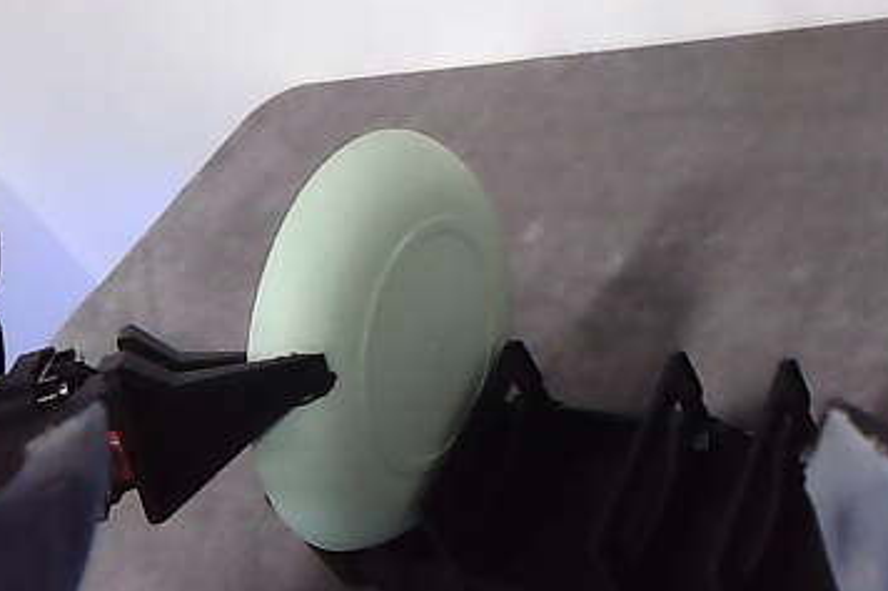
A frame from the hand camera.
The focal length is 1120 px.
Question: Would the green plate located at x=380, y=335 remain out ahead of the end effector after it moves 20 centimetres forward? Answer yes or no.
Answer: yes

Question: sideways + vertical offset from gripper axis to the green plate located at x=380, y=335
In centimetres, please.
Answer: left 3.4; down 14.7

